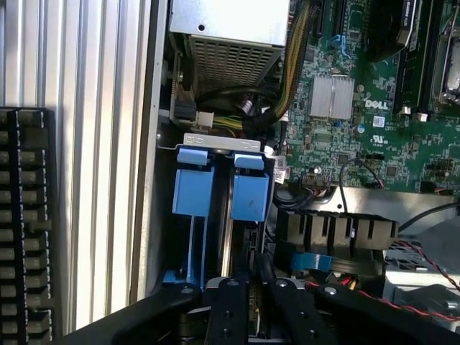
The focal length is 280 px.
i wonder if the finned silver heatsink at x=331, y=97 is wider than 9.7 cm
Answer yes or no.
no
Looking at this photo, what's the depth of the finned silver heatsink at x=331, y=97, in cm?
The finned silver heatsink at x=331, y=97 sits 29.7 cm from the camera.
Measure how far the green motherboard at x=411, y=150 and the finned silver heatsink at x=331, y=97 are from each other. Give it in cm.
The segment joining the green motherboard at x=411, y=150 and the finned silver heatsink at x=331, y=97 has a length of 11.3 cm.
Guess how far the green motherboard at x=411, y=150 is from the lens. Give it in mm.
The depth of the green motherboard at x=411, y=150 is 316 mm.
